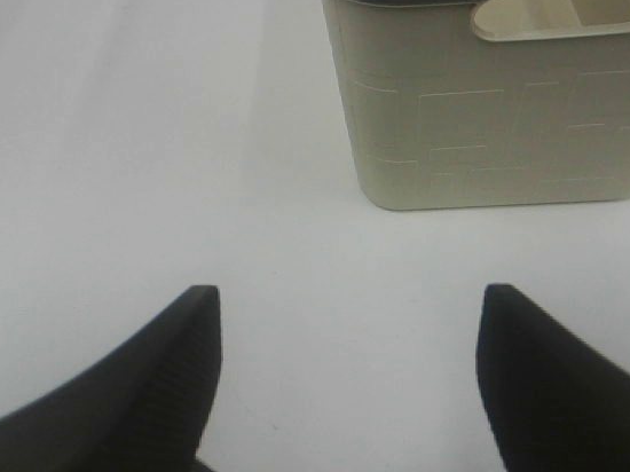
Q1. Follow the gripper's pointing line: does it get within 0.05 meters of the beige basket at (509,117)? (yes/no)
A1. No

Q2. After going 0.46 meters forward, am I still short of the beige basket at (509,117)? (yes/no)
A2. No

